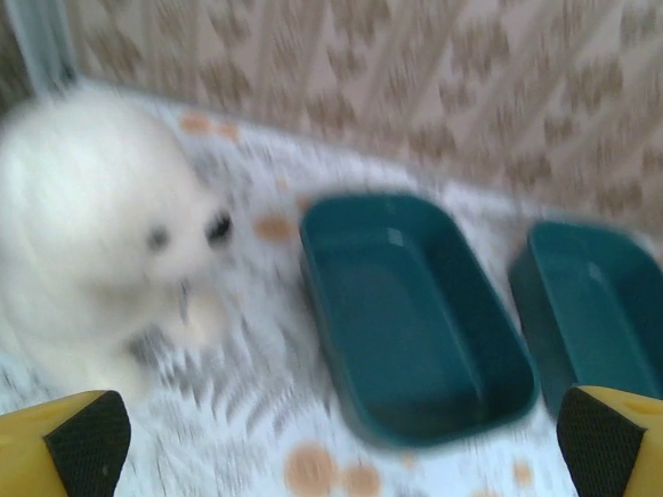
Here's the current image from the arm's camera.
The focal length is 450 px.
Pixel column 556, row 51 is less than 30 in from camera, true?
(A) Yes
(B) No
A
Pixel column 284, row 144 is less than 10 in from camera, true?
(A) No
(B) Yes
A
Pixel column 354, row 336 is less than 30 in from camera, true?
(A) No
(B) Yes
B
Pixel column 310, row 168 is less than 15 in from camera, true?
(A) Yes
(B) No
B
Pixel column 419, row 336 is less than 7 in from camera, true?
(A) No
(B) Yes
A
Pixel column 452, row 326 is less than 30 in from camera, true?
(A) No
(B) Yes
B
